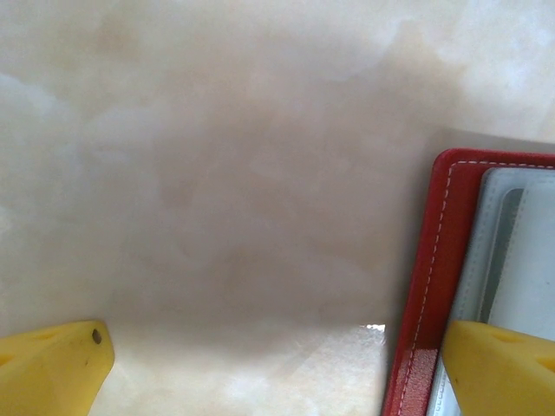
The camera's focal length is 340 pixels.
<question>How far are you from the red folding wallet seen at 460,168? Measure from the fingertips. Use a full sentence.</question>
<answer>From the fingertips, the distance to the red folding wallet seen at 460,168 comes to 0.065 metres.</answer>
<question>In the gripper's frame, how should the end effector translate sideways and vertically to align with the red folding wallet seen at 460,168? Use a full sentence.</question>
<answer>The in-plane displacement from the gripper axis to the red folding wallet seen at 460,168 amounts to 0.046 metres to the right and 0.045 metres up.</answer>
